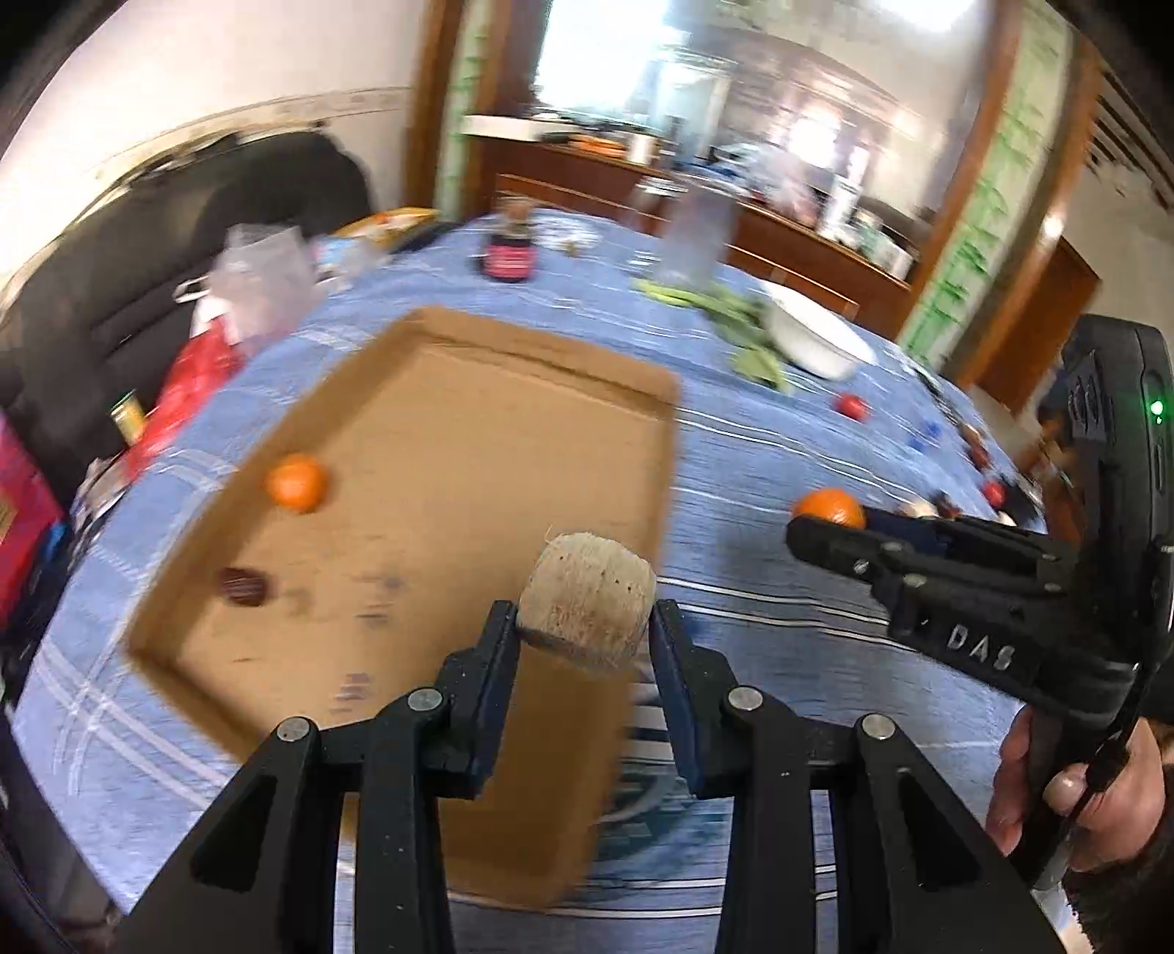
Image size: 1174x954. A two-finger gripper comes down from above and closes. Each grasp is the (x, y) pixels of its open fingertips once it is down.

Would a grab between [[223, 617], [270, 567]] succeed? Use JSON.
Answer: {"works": true}

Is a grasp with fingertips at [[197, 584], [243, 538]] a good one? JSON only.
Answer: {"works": false, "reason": "misses"}

